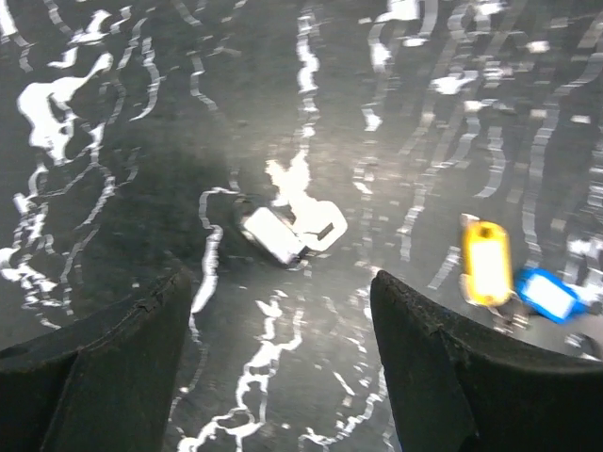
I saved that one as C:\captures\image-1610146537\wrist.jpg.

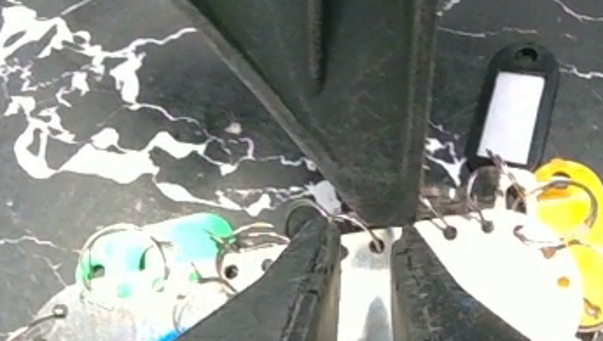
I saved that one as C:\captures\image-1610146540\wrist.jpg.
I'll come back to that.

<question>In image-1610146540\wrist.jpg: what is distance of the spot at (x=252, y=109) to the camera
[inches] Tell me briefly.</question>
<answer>About 10 in.</answer>
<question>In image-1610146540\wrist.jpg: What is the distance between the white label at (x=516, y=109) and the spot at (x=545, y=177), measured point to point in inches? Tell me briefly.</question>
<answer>approx 1 in</answer>
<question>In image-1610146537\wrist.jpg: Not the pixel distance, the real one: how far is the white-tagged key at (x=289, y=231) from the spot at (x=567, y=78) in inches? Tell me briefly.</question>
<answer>About 7 in apart.</answer>
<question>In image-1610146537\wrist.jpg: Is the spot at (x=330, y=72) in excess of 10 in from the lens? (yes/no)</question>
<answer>No.</answer>
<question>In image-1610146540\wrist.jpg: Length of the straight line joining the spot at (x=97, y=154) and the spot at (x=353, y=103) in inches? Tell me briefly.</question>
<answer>Around 5 in.</answer>
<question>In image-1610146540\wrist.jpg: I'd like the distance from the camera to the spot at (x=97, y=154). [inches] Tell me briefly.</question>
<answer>Estimated at 10 in.</answer>
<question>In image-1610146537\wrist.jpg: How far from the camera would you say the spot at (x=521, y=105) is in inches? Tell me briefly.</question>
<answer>Looks like 9 in.</answer>
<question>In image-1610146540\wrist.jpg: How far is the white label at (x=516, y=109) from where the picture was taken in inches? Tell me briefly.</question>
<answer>9 in, roughly.</answer>
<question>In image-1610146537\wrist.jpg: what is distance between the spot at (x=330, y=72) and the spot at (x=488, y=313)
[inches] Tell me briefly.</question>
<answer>Around 6 in.</answer>
